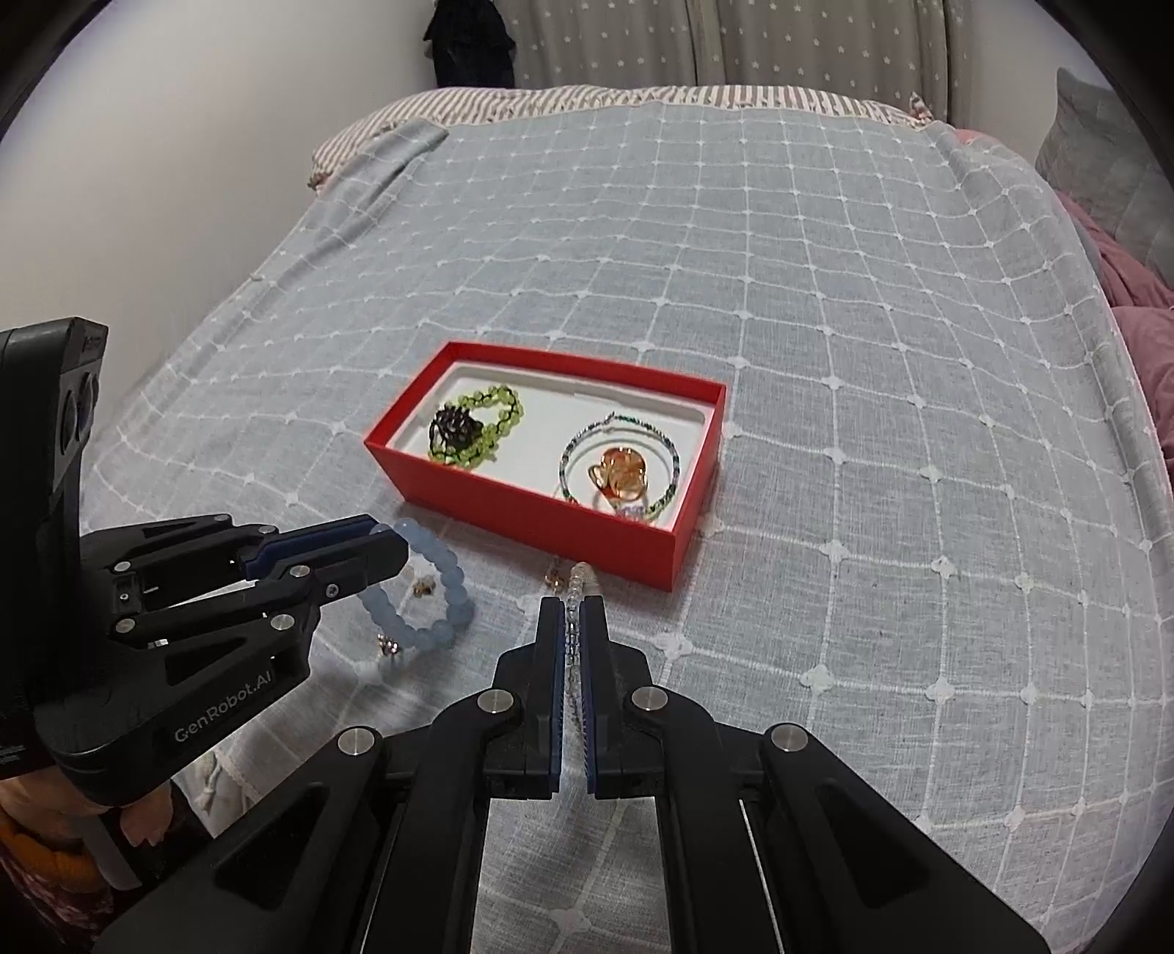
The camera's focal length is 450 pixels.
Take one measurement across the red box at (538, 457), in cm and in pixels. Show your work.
True size ≈ 12.5 cm
Opposite edges: (513, 539), (571, 355)
Apparent size = √((571 - 513)² + (539 - 355)²) = 193 px
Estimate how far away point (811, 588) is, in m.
0.230
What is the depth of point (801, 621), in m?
0.220
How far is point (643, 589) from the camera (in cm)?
25.1
